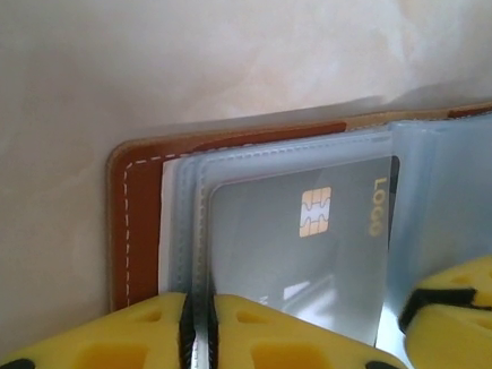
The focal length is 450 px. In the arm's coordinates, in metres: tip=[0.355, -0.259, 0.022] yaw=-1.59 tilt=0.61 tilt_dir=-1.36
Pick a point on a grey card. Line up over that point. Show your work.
Grey card: at (294, 262)
Going straight down, the gripper lands at: (198, 313)
Error right in the image ≈ 0.026 m
Error up in the image ≈ 0.004 m
Image right, in the arm's axes = (cos(yaw), sin(yaw)) = (cos(-1.59), sin(-1.59)) = (-0.019, -1.000)
Image up, in the arm's axes = (-sin(yaw), cos(yaw)) = (1.000, -0.019)
Move = error right × image right + error up × image up = 0.026 × (-0.019, -1.000) + 0.004 × (1.000, -0.019) = (0.004, -0.026) m
Target = tip + move = (0.355, -0.259) + (0.004, -0.026) = (0.359, -0.285) m
Distance to move = √(0.004² + (-0.026)²) = 0.026 m
Already lined up (within 0.02 m)? 0.026 ≥ 0.02, so no
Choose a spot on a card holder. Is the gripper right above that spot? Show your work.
Card holder: at (138, 216)
Going straight down, the gripper lands at: (198, 313)
Error right in the image ≈ -0.011 m
Error up in the image ≈ 0.025 m
Image right, in the arm's axes = (cos(yaw), sin(yaw)) = (cos(-1.59), sin(-1.59)) = (-0.019, -1.000)
Image up, in the arm's axes = (-sin(yaw), cos(yaw)) = (1.000, -0.019)
Move = error right × image right + error up × image up = -0.011 × (-0.019, -1.000) + 0.025 × (1.000, -0.019) = (0.025, 0.011) m
Target = tip + move = (0.355, -0.259) + (0.025, 0.011) = (0.380, -0.248) m
Distance to move = √(0.025² + 0.011²) = 0.027 m
Lined up (within 0.02 m)? 0.027 ≥ 0.02, so no
